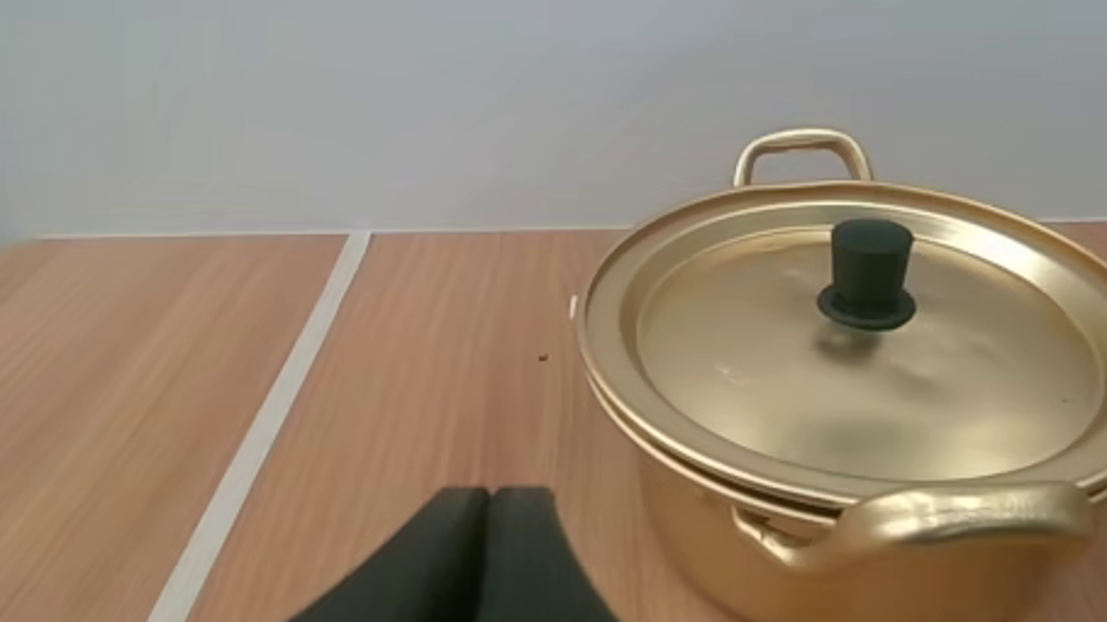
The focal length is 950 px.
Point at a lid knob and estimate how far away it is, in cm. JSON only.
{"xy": [866, 298], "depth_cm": 26.9}
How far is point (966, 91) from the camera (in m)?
0.454
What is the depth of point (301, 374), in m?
0.395
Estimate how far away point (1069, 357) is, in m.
0.267
